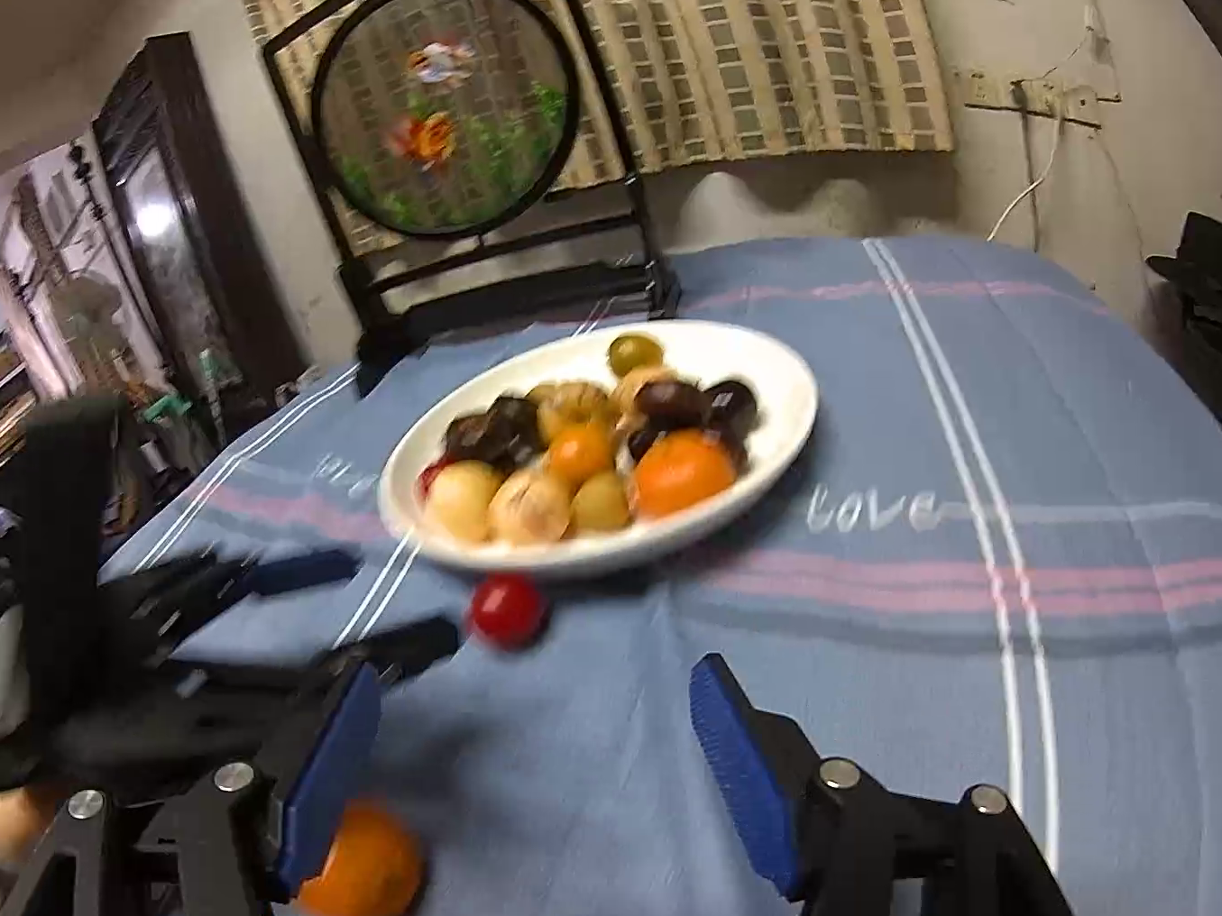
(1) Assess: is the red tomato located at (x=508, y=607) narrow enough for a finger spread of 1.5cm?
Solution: No
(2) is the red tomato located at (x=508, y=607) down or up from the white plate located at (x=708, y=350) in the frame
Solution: Down
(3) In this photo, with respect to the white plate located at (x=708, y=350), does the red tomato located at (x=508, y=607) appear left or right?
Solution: Left
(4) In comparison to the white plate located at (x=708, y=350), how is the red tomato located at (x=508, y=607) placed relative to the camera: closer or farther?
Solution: Closer
